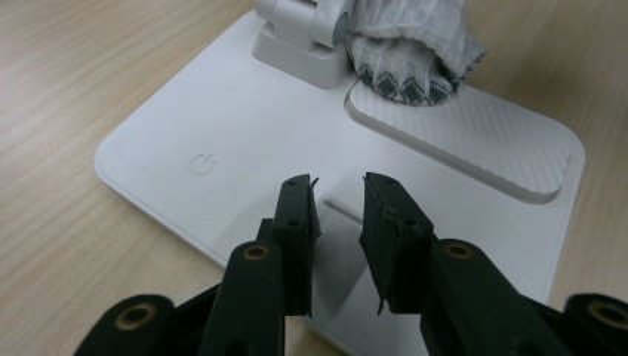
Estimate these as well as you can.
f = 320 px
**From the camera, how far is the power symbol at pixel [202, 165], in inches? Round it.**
5 inches

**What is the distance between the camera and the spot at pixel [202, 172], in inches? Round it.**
5 inches

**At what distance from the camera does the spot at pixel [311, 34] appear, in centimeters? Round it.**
13 centimeters

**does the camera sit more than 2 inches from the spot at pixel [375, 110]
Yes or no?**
Yes

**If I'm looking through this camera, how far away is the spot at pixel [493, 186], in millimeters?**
117 millimeters

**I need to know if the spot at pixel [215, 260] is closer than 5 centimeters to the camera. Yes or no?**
No

